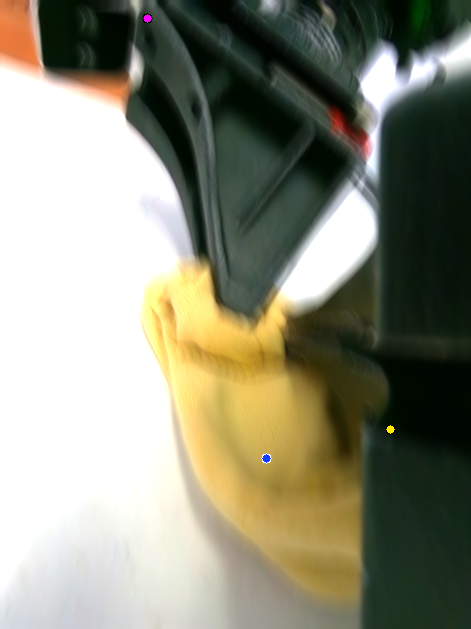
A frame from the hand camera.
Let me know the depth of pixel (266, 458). 11.3 cm.
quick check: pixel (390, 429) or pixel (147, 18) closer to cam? Pixel (390, 429).
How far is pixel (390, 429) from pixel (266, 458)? 8.1 cm.
